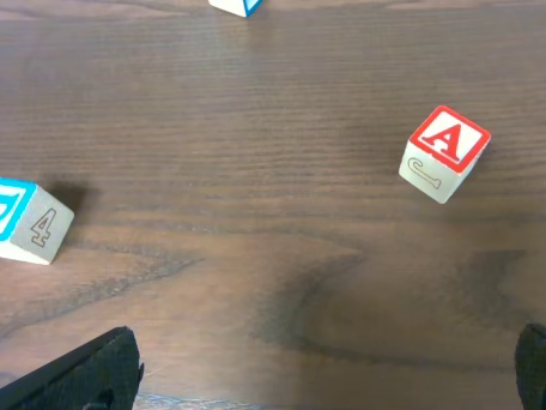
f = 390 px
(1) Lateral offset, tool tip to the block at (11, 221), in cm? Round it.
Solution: My estimate is 14 centimeters left.
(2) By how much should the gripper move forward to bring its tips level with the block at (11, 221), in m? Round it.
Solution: Something like 0.08 meters.
